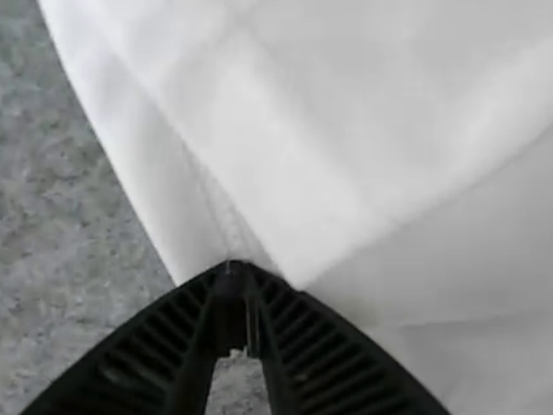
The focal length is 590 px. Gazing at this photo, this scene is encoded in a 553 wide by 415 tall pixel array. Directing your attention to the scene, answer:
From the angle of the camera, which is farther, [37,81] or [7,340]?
[7,340]

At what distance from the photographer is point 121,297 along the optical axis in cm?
12.2

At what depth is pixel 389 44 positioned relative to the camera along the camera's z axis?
95mm

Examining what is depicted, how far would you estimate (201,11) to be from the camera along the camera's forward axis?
0.301 feet

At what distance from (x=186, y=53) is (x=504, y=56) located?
0.051 metres

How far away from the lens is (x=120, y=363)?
97 mm

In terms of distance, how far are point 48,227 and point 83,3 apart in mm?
44

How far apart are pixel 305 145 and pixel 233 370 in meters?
0.058

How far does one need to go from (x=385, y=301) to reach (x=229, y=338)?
0.032m

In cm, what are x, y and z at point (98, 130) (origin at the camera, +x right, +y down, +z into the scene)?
(-3.1, -1.3, 10.3)

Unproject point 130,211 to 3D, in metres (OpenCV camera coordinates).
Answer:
(-0.027, 0.001, 0.111)

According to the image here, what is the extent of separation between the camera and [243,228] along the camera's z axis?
112 millimetres

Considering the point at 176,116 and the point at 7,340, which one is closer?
the point at 176,116

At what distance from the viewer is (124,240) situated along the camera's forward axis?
0.377 ft

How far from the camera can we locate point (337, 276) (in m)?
0.114

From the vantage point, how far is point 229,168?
10.5 centimetres

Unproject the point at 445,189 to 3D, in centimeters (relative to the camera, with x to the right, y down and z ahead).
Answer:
(3.0, -0.3, 10.5)

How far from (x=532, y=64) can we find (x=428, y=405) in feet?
0.183

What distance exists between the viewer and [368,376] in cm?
9.5

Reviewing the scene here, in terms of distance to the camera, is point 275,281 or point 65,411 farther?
point 275,281
